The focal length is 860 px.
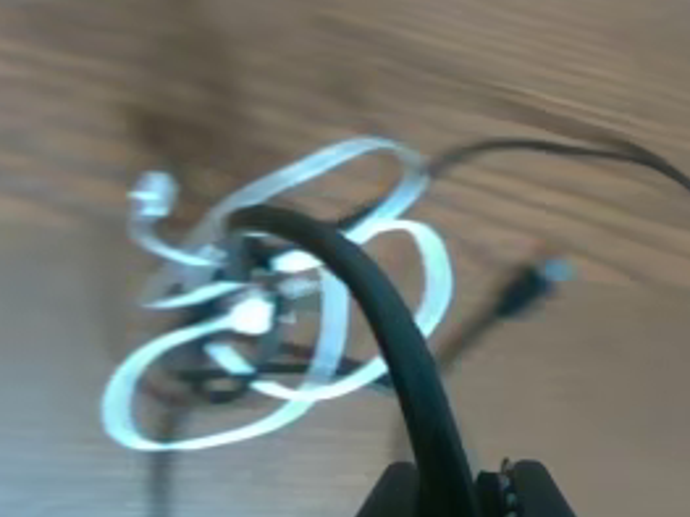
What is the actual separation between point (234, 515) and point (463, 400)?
112mm

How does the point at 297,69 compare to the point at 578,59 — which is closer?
the point at 297,69

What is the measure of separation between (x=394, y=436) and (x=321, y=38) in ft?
0.600

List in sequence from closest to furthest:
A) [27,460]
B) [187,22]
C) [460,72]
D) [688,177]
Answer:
1. [27,460]
2. [187,22]
3. [460,72]
4. [688,177]

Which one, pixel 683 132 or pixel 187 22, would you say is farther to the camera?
pixel 683 132

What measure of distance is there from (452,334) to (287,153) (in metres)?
0.113

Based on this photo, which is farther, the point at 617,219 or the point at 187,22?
the point at 617,219

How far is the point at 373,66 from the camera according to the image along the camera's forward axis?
0.394 m

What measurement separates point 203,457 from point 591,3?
293 millimetres

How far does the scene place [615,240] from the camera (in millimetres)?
429

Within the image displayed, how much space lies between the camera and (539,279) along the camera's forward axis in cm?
41.4

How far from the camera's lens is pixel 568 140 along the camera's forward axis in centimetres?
42.3

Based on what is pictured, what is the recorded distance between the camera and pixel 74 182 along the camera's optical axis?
1.164ft

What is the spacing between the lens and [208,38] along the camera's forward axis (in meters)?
0.372

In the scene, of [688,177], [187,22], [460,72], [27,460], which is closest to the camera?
[27,460]

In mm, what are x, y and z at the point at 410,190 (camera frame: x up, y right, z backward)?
(32, 32, -396)

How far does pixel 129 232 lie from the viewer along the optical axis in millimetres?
360

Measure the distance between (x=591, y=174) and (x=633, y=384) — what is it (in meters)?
0.111

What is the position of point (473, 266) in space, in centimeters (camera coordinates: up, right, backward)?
(-0.4, 6.2, -40.4)

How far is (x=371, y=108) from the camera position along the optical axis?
393mm

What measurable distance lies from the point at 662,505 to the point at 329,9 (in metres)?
0.299

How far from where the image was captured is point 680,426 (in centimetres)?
43.6

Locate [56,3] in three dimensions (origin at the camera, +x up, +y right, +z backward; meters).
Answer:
(0.103, -0.114, -0.356)
